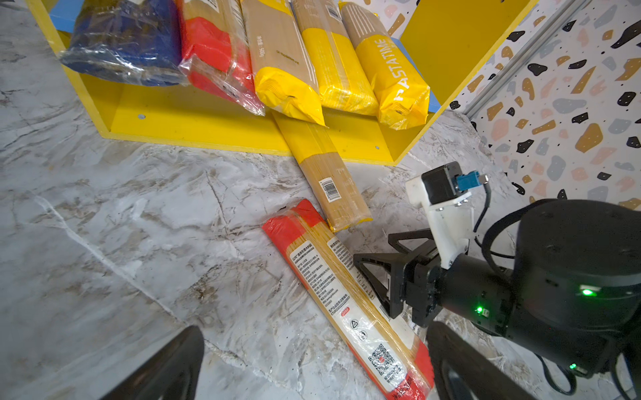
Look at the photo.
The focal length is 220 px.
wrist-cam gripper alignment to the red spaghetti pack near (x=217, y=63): left: 8.7 cm; up: 10.9 cm
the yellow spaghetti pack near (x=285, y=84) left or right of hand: left
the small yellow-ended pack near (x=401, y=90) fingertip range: 27.5 cm
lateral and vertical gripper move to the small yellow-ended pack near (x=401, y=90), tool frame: right: 10.6 cm; up: 8.8 cm
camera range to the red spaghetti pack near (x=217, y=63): 20.3 cm
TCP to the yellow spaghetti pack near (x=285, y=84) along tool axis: 18.0 cm
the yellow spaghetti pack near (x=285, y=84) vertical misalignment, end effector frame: up: 9.3 cm
